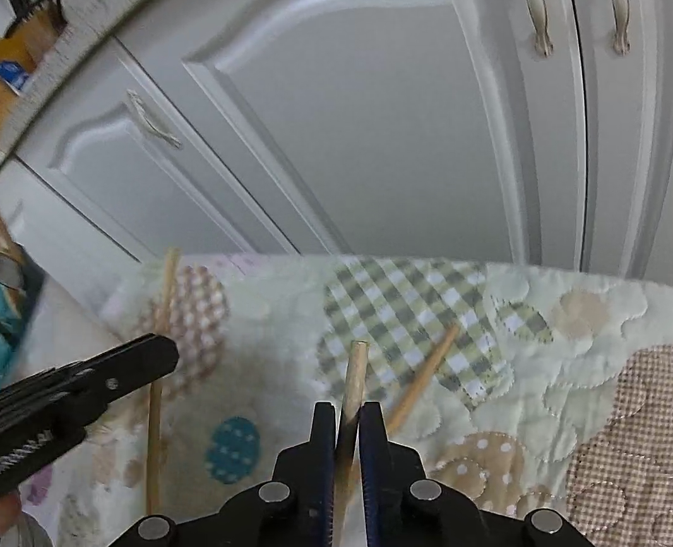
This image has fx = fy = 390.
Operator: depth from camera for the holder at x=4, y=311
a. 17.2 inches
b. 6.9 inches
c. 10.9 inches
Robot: b. 6.9 inches
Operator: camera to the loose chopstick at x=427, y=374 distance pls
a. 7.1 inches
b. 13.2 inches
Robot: a. 7.1 inches
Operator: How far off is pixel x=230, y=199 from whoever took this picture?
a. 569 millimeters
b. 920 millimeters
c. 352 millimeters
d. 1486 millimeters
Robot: a. 569 millimeters
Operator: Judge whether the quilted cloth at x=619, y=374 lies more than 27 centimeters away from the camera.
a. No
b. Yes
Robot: a. No
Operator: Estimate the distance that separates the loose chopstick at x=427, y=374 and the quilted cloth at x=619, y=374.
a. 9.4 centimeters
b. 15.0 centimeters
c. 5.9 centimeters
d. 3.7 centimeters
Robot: a. 9.4 centimeters
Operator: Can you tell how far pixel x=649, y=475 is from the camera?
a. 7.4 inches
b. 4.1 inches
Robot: b. 4.1 inches
